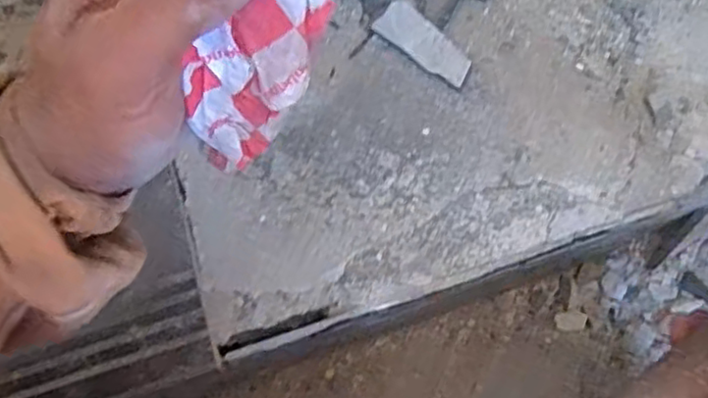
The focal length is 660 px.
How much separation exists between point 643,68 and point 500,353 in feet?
0.833

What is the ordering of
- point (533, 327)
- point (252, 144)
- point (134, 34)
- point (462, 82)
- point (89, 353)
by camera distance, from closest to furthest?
point (134, 34)
point (252, 144)
point (89, 353)
point (462, 82)
point (533, 327)

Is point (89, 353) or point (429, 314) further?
point (429, 314)

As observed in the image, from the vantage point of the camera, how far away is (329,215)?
419mm

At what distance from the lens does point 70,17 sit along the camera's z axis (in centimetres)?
20.8

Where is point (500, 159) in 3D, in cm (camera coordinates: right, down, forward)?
(9.5, -2.6, 42.1)

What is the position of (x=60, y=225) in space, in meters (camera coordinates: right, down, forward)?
(-0.100, 0.009, 0.236)

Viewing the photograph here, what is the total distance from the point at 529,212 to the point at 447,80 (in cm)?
10.6

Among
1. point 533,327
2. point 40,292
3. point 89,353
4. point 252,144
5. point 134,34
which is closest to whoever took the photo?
point 134,34

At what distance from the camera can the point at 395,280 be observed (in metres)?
0.401

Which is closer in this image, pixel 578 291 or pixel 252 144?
pixel 252 144

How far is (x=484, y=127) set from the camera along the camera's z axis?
427 millimetres

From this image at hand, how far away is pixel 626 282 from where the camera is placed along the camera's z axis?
0.542 meters

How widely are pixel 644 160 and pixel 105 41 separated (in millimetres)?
336

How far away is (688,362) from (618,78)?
19.1 cm

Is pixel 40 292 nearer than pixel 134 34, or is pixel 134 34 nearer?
pixel 134 34

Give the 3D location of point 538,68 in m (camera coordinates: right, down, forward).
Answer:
(0.127, -0.090, 0.439)

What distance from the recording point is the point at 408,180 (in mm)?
422

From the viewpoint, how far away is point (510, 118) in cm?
42.8

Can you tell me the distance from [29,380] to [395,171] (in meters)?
0.243

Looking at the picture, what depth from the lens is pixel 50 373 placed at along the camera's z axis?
0.394 meters

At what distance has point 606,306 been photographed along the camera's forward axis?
0.541 m

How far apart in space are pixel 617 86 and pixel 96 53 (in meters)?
0.344
